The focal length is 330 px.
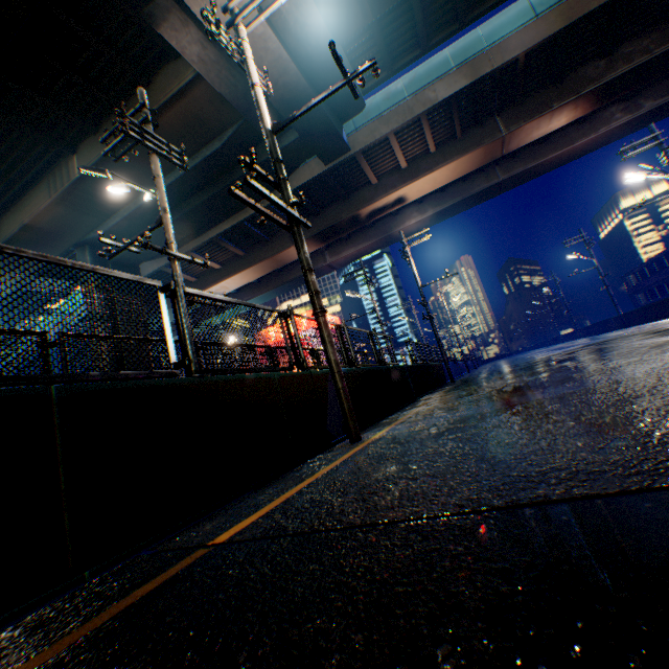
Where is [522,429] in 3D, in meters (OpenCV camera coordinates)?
(1.67, 0.84, 2.97)

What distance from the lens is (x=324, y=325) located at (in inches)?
224

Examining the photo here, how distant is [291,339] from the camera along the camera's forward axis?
630 cm

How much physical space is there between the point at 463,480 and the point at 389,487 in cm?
54

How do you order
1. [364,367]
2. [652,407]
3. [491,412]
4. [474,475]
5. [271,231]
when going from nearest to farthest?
[474,475] < [652,407] < [491,412] < [364,367] < [271,231]

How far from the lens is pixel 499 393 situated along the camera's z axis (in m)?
6.42

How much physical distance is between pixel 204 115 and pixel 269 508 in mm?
16508

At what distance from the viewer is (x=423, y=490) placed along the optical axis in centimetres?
209

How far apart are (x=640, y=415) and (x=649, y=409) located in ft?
0.57

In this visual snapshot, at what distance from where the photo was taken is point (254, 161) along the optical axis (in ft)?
18.6

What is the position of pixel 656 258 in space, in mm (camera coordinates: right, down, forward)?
(40250, -9459, 41750)

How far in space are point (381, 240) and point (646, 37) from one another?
1777 cm

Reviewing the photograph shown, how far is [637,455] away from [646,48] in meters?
25.4

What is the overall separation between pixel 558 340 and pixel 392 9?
196ft

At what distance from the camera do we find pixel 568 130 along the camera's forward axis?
22.6m

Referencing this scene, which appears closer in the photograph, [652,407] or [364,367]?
[652,407]

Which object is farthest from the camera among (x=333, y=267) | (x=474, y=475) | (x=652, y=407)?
(x=333, y=267)

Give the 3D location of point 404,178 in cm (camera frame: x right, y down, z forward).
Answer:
(448, -1008, 2158)

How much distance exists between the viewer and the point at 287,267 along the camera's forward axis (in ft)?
103

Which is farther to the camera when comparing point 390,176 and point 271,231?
point 271,231

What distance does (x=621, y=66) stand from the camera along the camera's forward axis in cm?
1711

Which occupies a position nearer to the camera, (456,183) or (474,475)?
(474,475)

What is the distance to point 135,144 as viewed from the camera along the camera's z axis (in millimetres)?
9031
